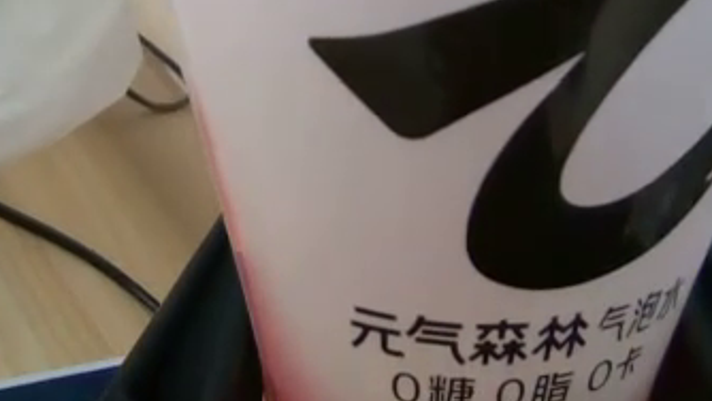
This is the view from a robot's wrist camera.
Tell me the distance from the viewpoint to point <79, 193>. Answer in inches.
approx. 14.0 in

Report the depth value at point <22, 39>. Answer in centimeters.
approx. 20.5 cm

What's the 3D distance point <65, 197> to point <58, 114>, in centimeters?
approx. 9.6 cm

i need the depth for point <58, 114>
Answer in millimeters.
approx. 260 mm

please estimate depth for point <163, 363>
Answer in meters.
approx. 0.086 m

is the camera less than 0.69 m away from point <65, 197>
yes

